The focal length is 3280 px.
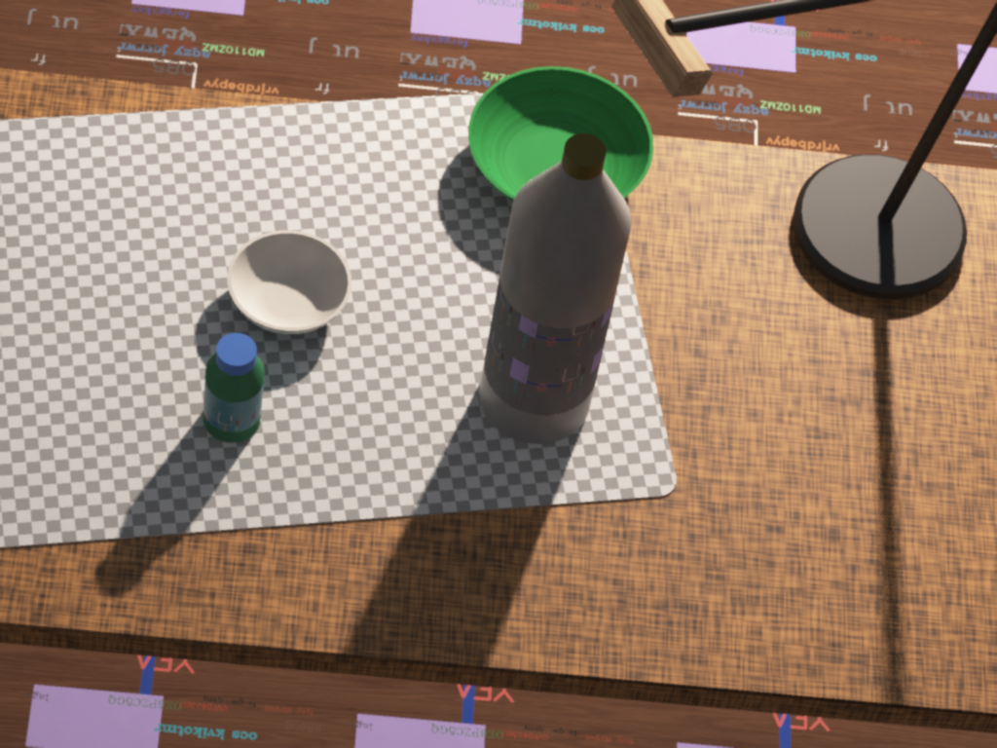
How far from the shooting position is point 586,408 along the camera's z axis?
2544 mm

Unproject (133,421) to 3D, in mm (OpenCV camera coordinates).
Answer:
(-280, 36, 2517)

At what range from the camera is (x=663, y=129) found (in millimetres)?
3650

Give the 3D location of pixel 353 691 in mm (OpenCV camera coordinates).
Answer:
(-141, 311, 3203)

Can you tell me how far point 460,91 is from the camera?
3650mm

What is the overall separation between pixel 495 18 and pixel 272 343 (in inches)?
47.94

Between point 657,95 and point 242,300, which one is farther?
point 657,95

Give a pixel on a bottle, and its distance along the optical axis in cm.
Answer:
(234, 390), 246.0 cm

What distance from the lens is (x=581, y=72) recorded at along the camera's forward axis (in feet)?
8.911

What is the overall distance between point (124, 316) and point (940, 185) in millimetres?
684

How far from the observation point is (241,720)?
317.2 centimetres

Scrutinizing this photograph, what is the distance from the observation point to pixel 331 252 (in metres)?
2.596

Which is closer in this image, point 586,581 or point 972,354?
point 586,581

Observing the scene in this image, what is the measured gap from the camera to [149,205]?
8.648 ft

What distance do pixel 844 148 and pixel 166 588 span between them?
4.722 feet

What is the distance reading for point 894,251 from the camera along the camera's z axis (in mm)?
2669

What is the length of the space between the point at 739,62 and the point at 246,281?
125.3 cm
